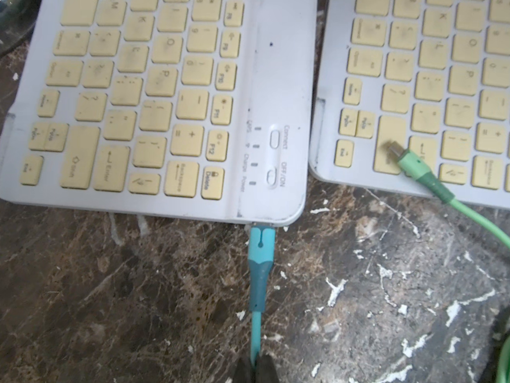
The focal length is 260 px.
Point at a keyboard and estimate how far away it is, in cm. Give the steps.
Position in the image: (158, 119)
Opposite edges: (19, 86), (310, 106)
Apparent size = √((310 - 19)² + (106 - 86)²) = 292 px
True size ≈ 14.7 cm
Depth = focal length × true size / apparent size = 260 × 14.7 / 292 = 13.1 cm
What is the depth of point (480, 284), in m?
0.14
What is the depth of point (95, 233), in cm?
15.6
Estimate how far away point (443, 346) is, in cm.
14.0
